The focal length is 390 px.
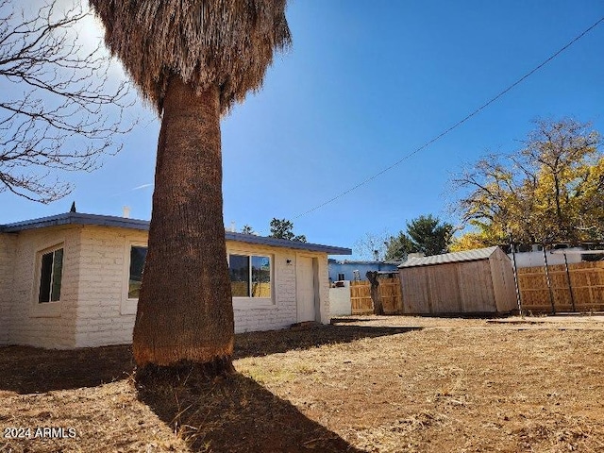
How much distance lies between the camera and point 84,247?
8492mm

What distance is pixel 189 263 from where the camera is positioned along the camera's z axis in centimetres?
457

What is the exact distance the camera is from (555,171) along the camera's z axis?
23219 millimetres

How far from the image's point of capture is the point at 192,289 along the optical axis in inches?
177

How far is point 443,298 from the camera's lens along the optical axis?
57.3 ft

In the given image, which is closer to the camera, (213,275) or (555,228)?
(213,275)

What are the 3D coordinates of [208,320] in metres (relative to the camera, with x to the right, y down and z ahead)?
(-1.09, 1.09, 4.46)

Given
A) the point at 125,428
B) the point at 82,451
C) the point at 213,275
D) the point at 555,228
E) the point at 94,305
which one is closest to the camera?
the point at 82,451

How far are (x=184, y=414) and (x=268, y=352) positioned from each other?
3.95m

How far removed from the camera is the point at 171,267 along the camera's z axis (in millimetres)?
4535

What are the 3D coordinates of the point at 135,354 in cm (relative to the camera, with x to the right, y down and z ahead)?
(-194, 149, 450)

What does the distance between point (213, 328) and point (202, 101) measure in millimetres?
3060

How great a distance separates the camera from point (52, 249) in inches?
372

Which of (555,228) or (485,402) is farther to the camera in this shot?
(555,228)

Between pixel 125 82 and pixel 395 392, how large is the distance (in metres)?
5.45

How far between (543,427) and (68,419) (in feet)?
12.3

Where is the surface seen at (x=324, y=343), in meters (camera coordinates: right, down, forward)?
(0.47, 2.49, 8.16)

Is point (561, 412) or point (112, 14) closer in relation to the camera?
point (561, 412)

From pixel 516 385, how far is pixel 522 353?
89.8 inches

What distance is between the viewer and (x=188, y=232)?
4676 millimetres

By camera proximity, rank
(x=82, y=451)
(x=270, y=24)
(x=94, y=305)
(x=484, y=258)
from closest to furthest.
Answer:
(x=82, y=451) < (x=270, y=24) < (x=94, y=305) < (x=484, y=258)

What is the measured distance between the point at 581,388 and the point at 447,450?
2.30 metres

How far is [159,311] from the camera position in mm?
4371
